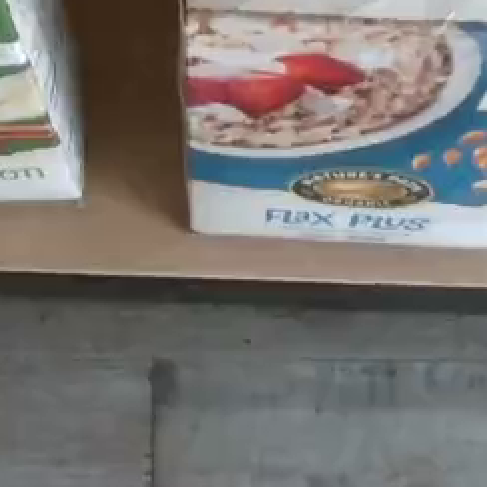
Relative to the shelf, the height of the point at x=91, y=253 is 0.0cm.
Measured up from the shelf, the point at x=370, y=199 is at 7.5cm.
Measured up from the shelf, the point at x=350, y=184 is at 9.0cm.
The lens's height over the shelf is 49.9cm.
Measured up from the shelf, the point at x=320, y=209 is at 6.2cm.
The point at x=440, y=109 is 15.3cm above the shelf.
